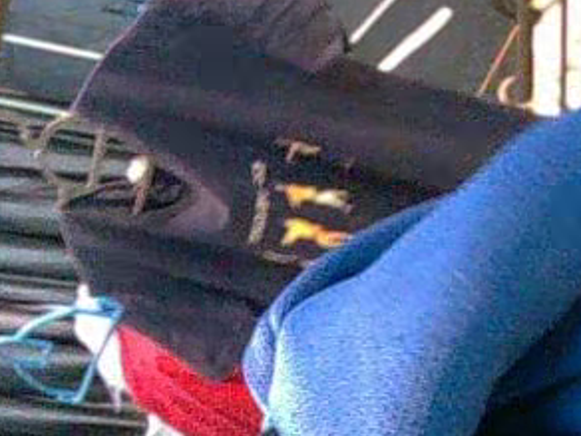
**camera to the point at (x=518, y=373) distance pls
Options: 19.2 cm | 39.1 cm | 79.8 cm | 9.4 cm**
9.4 cm

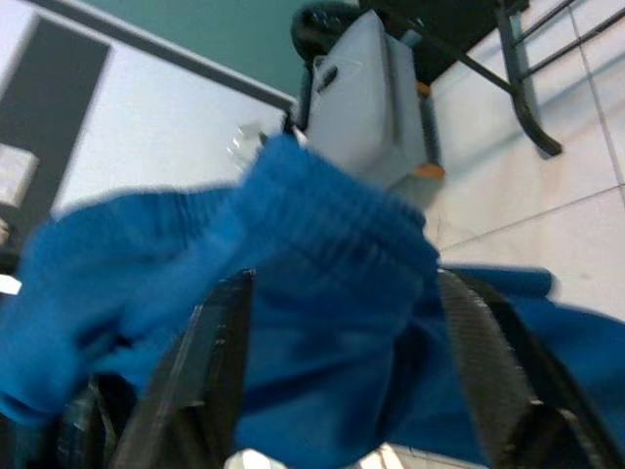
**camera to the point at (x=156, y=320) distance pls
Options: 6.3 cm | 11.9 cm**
11.9 cm

